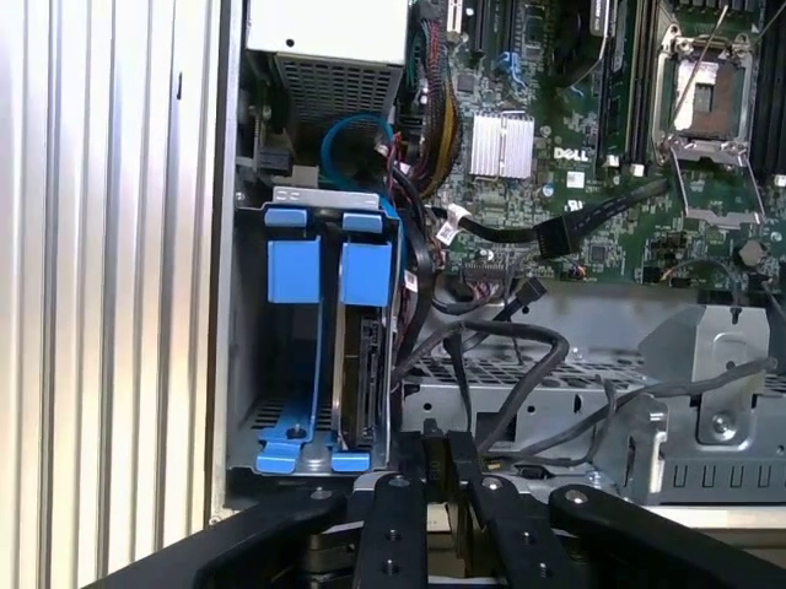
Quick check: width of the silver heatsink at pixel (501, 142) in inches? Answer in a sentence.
I'd say 1.7 inches.
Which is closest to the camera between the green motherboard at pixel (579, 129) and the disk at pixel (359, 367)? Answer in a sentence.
The disk is nearer.
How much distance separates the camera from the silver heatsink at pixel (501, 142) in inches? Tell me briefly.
13.2 inches.
